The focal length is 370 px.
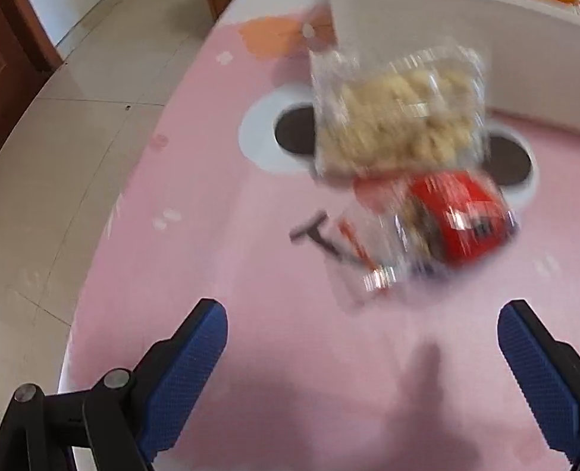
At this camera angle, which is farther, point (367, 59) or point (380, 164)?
point (380, 164)

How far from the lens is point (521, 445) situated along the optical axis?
0.390 ft

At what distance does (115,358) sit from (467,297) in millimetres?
176

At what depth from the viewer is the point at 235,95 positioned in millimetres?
228

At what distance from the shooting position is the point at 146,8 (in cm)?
159.8

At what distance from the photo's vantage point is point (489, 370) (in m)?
0.137

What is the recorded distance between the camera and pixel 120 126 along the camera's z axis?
120.1 centimetres

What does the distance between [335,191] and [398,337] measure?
80 millimetres

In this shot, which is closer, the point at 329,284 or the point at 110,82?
the point at 329,284

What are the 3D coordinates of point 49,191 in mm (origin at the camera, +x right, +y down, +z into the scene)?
(-901, -134, 1135)

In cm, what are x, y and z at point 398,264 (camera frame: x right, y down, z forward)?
(4.6, 1.3, 15.0)

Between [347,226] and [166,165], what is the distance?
0.382ft

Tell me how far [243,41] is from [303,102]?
89 mm

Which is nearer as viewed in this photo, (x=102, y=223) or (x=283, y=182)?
(x=283, y=182)

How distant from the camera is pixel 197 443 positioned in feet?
0.474

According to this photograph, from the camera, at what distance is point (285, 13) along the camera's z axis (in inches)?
10.39

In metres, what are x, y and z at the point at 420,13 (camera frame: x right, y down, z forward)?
(0.059, -0.107, 0.144)

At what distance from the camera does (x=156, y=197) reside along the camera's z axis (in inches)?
7.97

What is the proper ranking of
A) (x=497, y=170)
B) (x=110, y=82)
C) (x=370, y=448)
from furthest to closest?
(x=110, y=82) → (x=497, y=170) → (x=370, y=448)

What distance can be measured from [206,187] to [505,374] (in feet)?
0.586

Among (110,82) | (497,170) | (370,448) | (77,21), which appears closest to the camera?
(370,448)

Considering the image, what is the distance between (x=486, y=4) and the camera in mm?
125

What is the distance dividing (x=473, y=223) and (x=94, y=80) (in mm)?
1715
